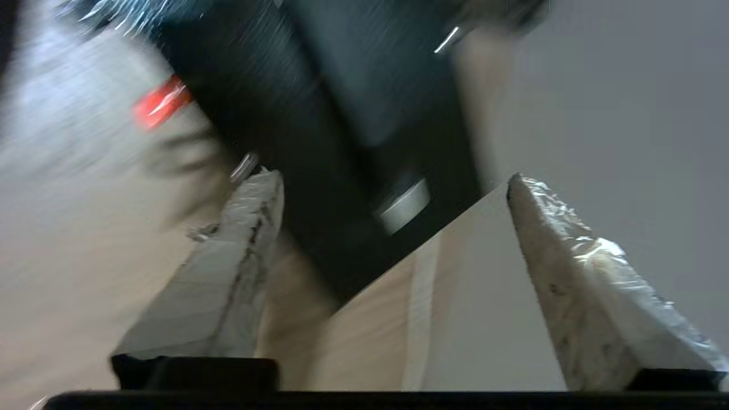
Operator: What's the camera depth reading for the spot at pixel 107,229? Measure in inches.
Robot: ~12.4 in
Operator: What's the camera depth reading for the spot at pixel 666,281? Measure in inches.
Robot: ~12.7 in
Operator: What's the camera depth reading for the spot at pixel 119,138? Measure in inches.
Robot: ~11.6 in
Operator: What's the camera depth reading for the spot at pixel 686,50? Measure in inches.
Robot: ~11.8 in
